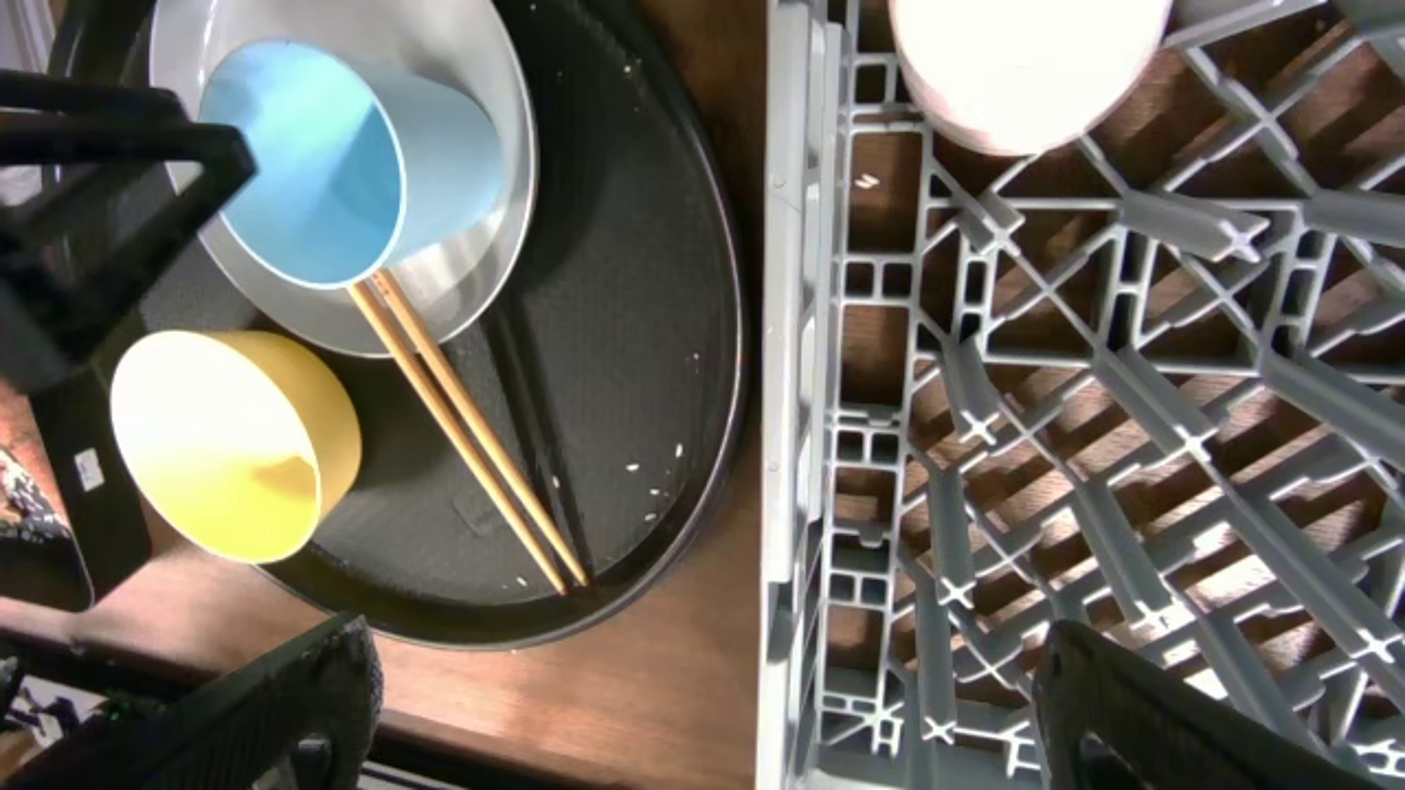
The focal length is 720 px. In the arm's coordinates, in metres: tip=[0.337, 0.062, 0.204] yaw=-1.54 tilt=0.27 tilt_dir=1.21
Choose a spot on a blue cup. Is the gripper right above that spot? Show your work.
Blue cup: pixel (402, 167)
Spot straight below the gripper: (799, 392)
Offset right in the image ≈ -0.126 m
Offset up in the image ≈ 0.059 m
Image right, in the arm's axes = (cos(yaw), sin(yaw)) = (cos(-1.54), sin(-1.54)) = (0.031, -1.000)
Image up, in the arm's axes = (-sin(yaw), cos(yaw)) = (1.000, 0.031)
Move = offset right * image right + offset up * image up = -0.126 * (0.031, -1.000) + 0.059 * (1.000, 0.031) = (0.055, 0.128) m
New position = tip + move = (0.337, 0.062) + (0.055, 0.128) = (0.392, 0.190) m
Distance to move = sqrt(0.055^2 + 0.128^2) = 0.139 m
Lined up (within 0.02 m)? 0.139 >= 0.02, so no
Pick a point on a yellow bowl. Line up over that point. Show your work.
Yellow bowl: pixel (235, 429)
Spot straight below the gripper: (799, 392)
Offset right in the image ≈ -0.314 m
Offset up in the image ≈ -0.080 m
Image right, in the arm's axes = (cos(yaw), sin(yaw)) = (cos(-1.54), sin(-1.54)) = (0.031, -1.000)
Image up, in the arm's axes = (-sin(yaw), cos(yaw)) = (1.000, 0.031)
Move = offset right * image right + offset up * image up = -0.314 * (0.031, -1.000) + (-0.080) * (1.000, 0.031) = (-0.090, 0.312) m
New position = tip + move = (0.337, 0.062) + (-0.090, 0.312) = (0.247, 0.374) m
Distance to move = sqrt((-0.090)^2 + 0.312^2) = 0.325 m
Lined up before the move (within 0.02 m)? 0.325 >= 0.02, so no
